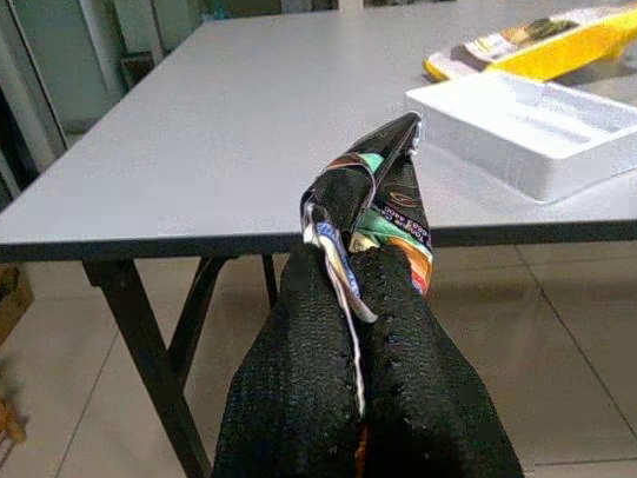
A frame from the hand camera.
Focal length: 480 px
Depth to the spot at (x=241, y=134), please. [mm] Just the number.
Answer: 446
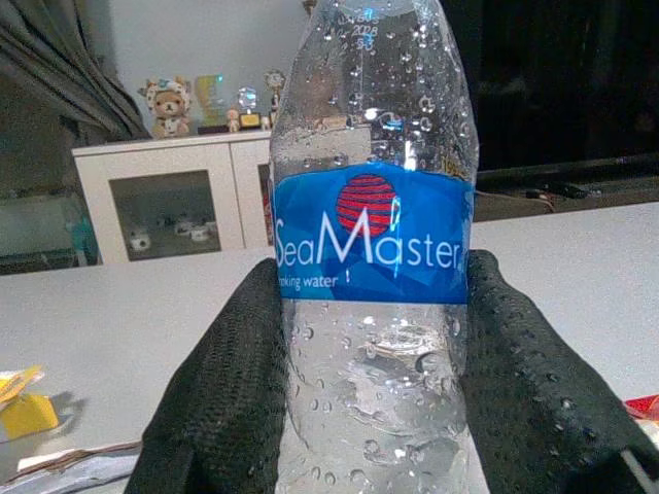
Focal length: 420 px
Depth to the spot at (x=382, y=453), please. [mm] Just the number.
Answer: 84
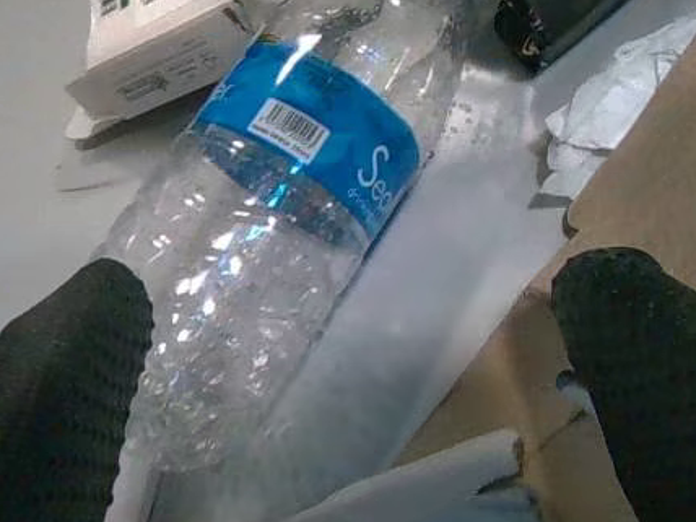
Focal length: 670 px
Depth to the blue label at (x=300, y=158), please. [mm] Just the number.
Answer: 130
